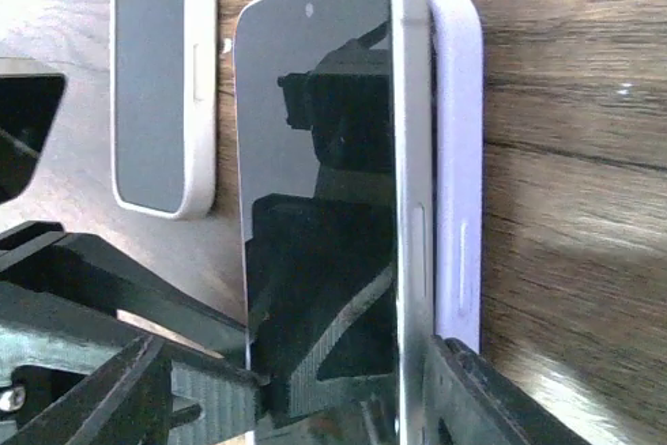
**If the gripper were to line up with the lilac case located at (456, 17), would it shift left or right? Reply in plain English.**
From the hand's current position, the lilac case is to the right.

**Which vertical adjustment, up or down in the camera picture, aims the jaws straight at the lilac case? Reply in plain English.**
To point straight at the lilac case, the robot's hand shifts in its camera picture up.

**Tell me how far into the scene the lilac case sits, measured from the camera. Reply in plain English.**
The picture puts the lilac case at a depth of 9.5 cm.

